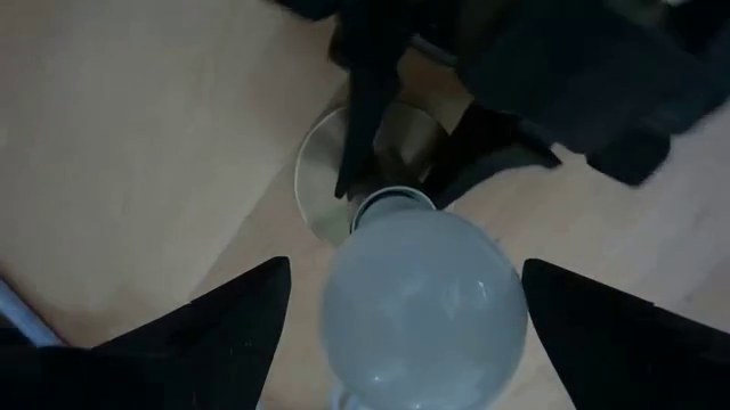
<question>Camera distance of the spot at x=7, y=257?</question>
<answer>The camera is 22.5cm from the spot at x=7, y=257.</answer>
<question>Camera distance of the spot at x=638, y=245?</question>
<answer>The camera is 26.5cm from the spot at x=638, y=245.</answer>
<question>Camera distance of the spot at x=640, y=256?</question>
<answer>The camera is 26.9cm from the spot at x=640, y=256.</answer>
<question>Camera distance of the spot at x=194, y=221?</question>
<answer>The camera is 22.8cm from the spot at x=194, y=221.</answer>
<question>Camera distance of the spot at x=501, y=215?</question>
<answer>The camera is 24.6cm from the spot at x=501, y=215.</answer>
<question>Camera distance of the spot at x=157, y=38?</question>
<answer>The camera is 19.1cm from the spot at x=157, y=38.</answer>
